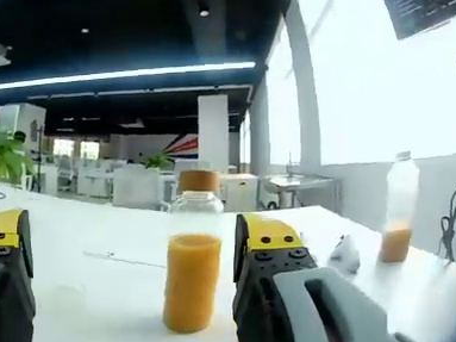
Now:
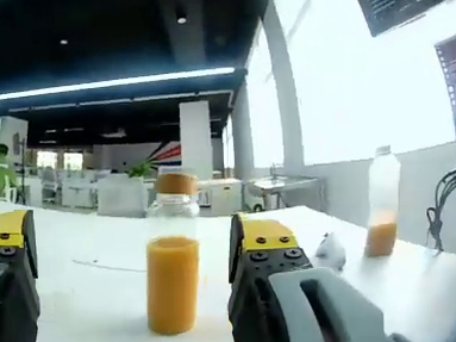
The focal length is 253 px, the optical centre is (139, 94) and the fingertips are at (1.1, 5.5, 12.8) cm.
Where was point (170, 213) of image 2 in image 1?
[194, 210]
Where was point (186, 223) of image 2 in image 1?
[208, 220]
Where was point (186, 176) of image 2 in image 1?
[210, 172]
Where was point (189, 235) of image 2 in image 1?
[211, 232]
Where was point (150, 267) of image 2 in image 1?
[170, 264]
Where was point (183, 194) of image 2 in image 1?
[209, 192]
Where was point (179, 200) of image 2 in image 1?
[203, 197]
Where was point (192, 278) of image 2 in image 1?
[212, 276]
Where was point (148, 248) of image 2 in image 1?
[170, 244]
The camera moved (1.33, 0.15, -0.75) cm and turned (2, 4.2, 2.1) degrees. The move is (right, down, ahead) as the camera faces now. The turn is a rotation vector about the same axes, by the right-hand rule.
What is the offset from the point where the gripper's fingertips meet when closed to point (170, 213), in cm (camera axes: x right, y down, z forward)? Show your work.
In image 1: (194, 210)
Lens distortion: too large to triangulate
Depth ~ 26.4 cm
Right of the camera ~ 3.5 cm
Down from the camera ~ 13.6 cm
From the fingertips = (right, down, depth) - fingertips = (3.5, 13.6, 26.4) - (1.1, 5.5, 12.8) = (2.4, 8.1, 13.6) cm
Would closing now pinch that exact spot? no
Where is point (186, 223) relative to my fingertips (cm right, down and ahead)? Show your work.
In image 1: (208, 220)
Lens distortion: too large to triangulate
Depth ~ 25.8 cm
Right of the camera ~ 5.3 cm
Down from the camera ~ 14.7 cm
From the fingertips = (right, down, depth) - fingertips = (5.3, 14.7, 25.8) - (1.1, 5.5, 12.8) = (4.2, 9.2, 13.0) cm
Would closing now pinch that exact spot? no
